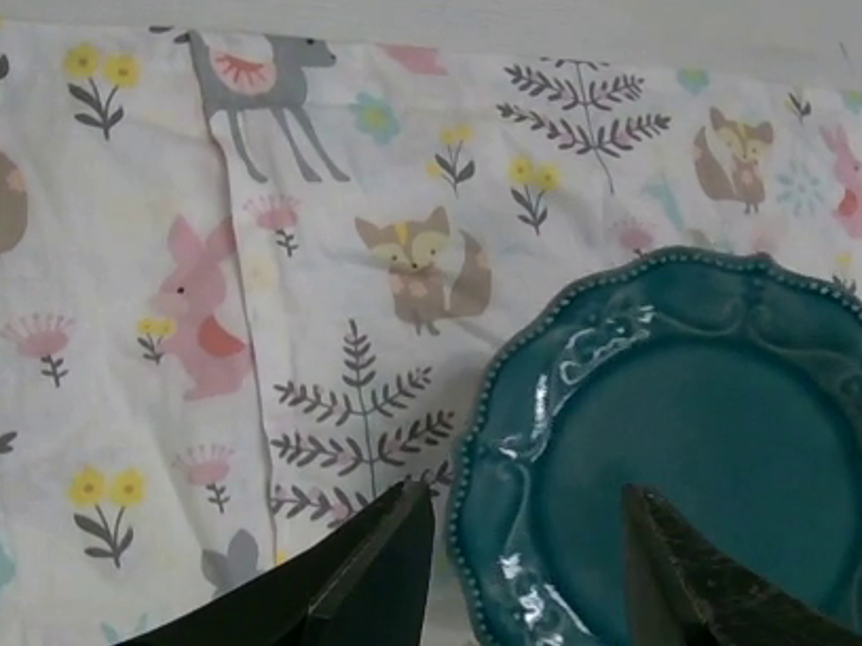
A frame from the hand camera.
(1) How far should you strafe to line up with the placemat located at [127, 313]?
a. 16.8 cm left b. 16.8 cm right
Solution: a. 16.8 cm left
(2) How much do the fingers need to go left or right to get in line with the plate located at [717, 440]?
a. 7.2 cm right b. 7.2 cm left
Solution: a. 7.2 cm right
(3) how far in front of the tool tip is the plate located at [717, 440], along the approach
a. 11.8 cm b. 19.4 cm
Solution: a. 11.8 cm
